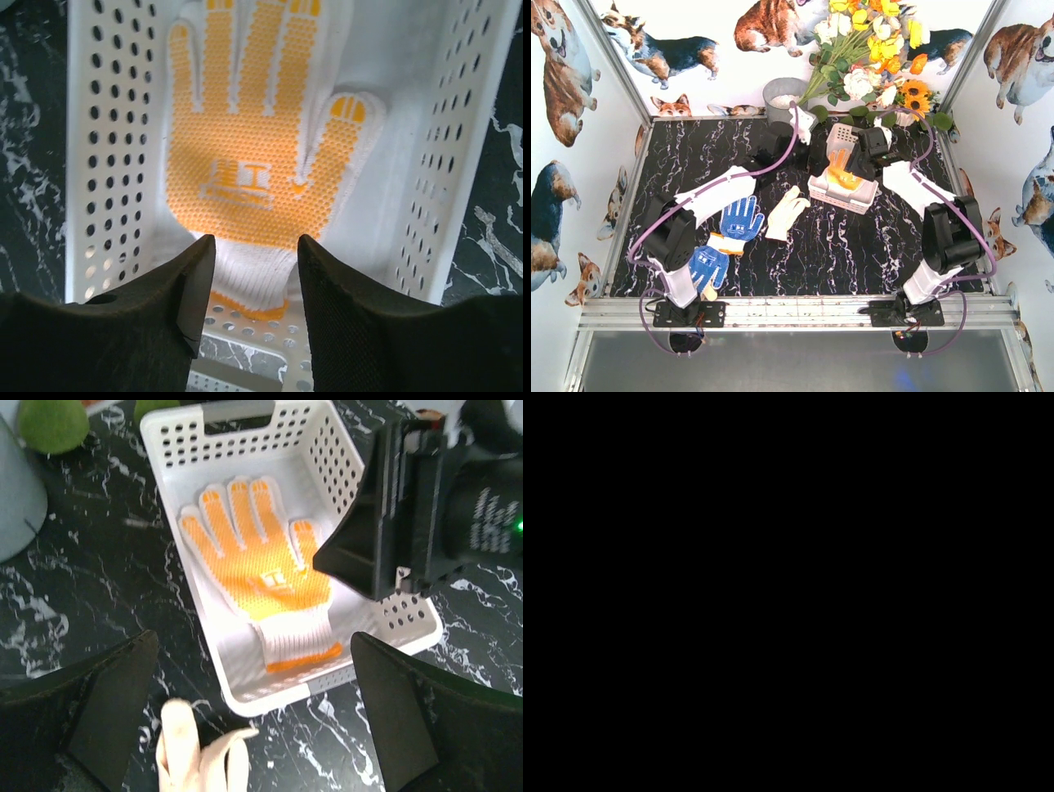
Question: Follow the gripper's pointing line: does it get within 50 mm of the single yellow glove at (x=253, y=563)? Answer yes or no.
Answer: no

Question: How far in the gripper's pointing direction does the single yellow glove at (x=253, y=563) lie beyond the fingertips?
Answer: 176 mm

